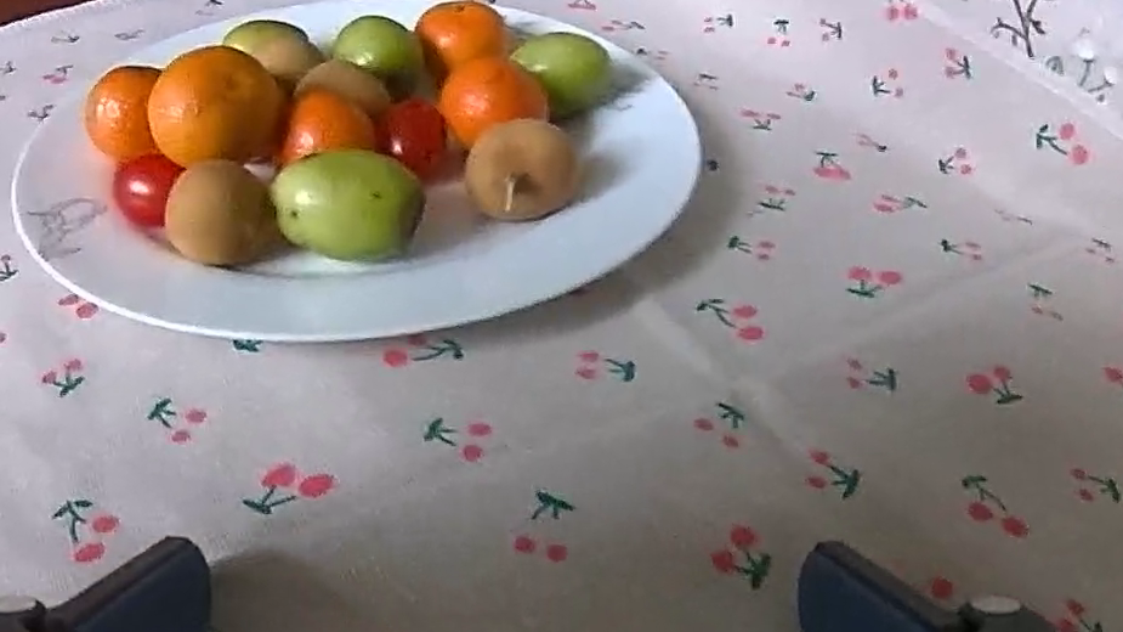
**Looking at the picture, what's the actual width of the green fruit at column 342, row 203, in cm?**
3.6

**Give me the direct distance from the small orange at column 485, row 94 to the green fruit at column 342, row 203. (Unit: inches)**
2.4

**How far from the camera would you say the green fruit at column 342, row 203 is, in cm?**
20.7

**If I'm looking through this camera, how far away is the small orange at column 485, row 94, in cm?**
24.4

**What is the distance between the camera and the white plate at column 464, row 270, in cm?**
21.4

